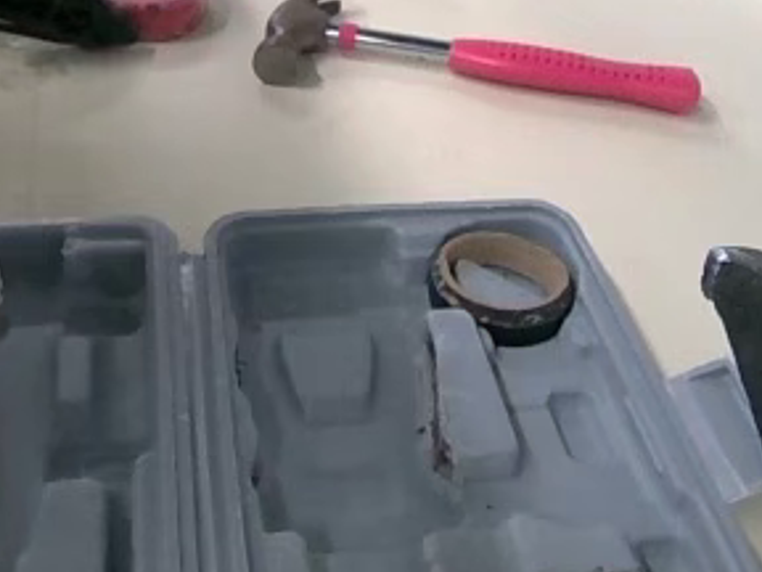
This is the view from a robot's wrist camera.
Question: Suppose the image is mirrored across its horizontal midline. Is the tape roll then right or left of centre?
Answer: right

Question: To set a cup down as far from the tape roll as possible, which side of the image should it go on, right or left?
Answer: left

